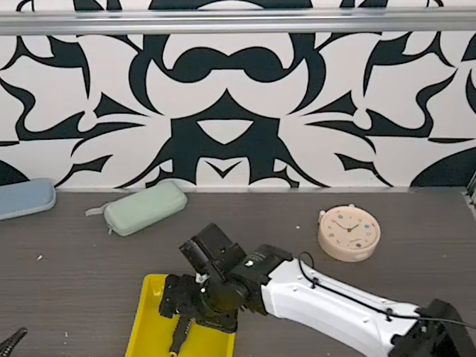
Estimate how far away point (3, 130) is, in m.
1.16
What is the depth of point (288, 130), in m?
1.16
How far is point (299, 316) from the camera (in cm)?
63.7
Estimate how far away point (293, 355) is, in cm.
97.9
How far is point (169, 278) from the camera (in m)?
0.84
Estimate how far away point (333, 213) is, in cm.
115.1
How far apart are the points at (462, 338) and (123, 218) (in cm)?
76.3
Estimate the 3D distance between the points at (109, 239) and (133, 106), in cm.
28.2
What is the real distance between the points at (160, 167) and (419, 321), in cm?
80.1
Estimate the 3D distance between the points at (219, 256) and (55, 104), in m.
0.60
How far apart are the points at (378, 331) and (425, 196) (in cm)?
80.8
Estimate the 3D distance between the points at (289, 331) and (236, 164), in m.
0.42
